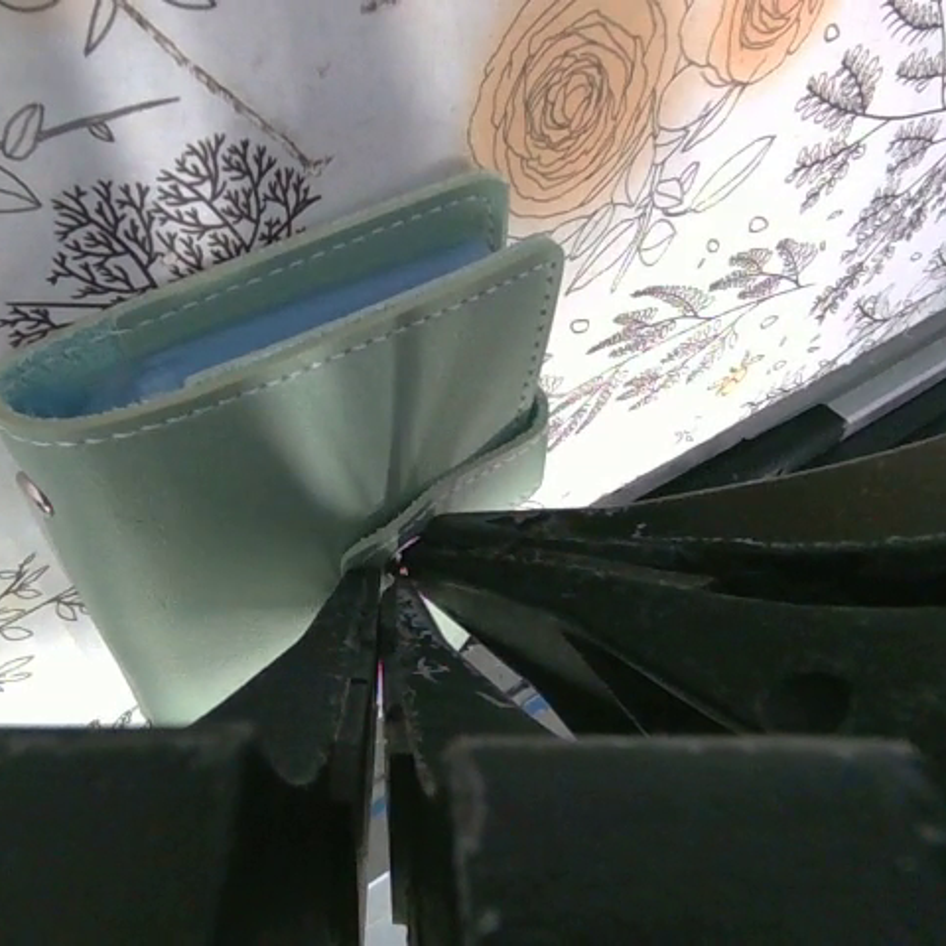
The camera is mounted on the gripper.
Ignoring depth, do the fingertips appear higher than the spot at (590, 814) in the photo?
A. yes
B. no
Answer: A
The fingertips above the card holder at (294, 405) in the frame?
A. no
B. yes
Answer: A
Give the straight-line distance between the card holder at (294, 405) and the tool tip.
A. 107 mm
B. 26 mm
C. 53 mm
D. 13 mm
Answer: C
